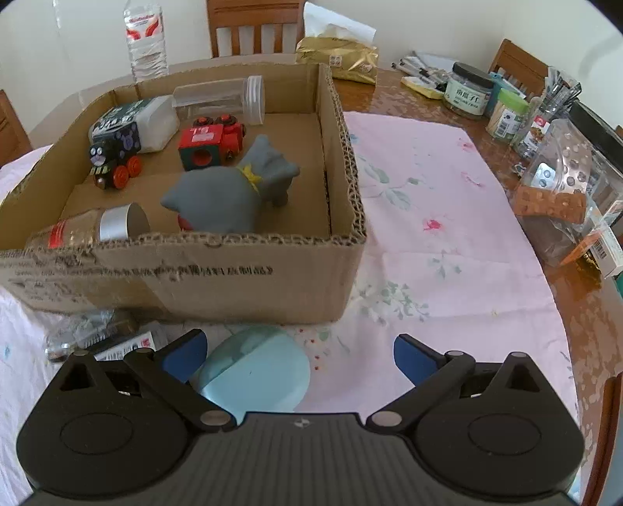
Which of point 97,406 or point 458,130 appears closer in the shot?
point 97,406

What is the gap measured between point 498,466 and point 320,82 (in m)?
0.303

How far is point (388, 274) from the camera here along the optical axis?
7.42 inches

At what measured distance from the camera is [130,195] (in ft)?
0.666

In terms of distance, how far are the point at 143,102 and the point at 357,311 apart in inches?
11.02

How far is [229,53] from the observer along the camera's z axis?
0.889 m

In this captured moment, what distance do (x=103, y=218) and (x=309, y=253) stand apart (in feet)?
0.412

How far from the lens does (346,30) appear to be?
1.033ft

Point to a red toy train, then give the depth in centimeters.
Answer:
(210, 142), 20.2 centimeters

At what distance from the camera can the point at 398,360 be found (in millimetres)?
126

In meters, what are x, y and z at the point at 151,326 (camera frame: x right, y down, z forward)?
(-0.083, 0.033, 0.143)

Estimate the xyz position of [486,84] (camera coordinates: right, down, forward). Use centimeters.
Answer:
(27.1, -26.8, 29.6)

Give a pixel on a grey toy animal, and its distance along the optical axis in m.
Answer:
[230,195], 0.152 m

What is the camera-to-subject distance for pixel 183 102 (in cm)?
23.5

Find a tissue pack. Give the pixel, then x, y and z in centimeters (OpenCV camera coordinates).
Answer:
(339, 55), at (5.7, -32.1, 35.0)

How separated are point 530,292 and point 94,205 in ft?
1.227

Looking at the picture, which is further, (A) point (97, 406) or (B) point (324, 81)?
(B) point (324, 81)

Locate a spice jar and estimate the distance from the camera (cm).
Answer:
(94, 230), 13.5 cm

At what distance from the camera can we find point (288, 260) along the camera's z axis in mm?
108

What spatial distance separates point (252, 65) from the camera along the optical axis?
0.239m

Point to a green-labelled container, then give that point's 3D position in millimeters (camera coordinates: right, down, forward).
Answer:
(157, 124), at (-133, -132, 221)

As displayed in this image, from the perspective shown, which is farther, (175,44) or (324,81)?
(175,44)

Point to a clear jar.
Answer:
(222, 99)
